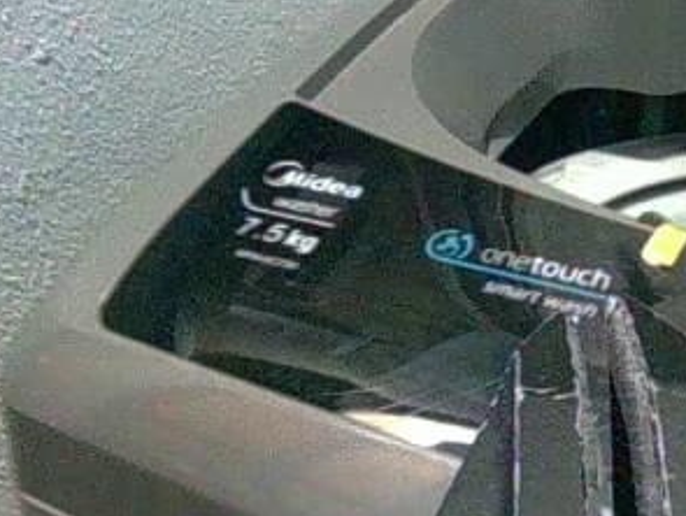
Distance (the surface at <654, 500>, the surface at <194, 149>):
0.234 m
distance from camera to the surface at <194, 149>:
0.291 m
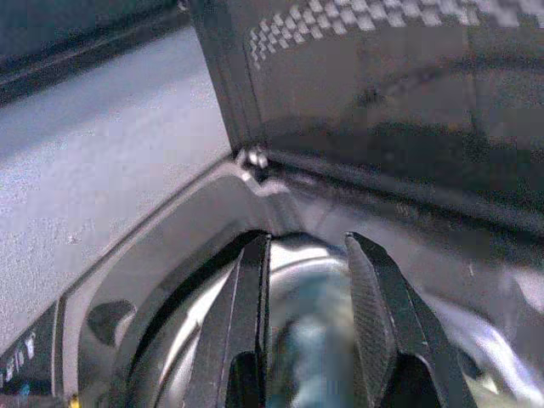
Distance (the surface at <113, 350>, the surface at <27, 169>):
0.255 m
distance from camera to the surface at <269, 172>:
0.381 m
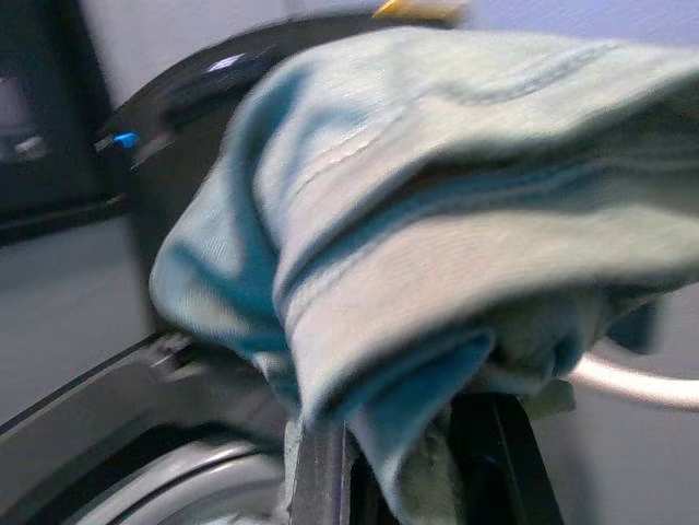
Distance (the surface at <230, 327>, the surface at <537, 508>):
0.060 m
distance from camera to the surface at <144, 445>:
0.471 m
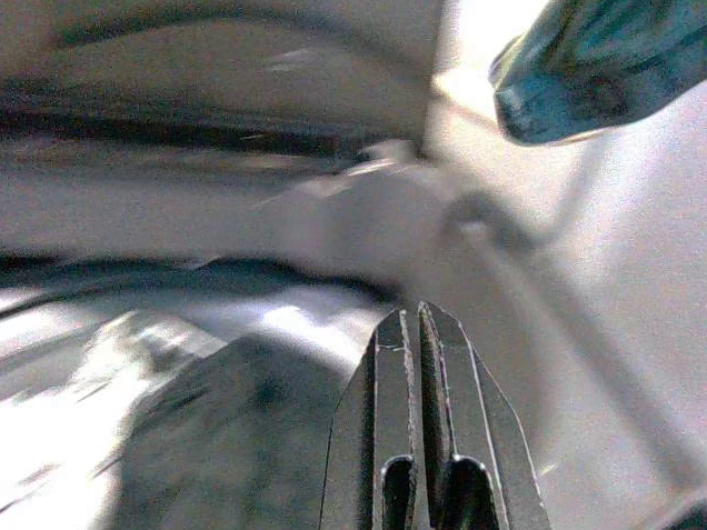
Distance (the surface at <418, 126>, the surface at <494, 516>):
0.328 m
distance from camera to the surface at <388, 475>:
0.067 m
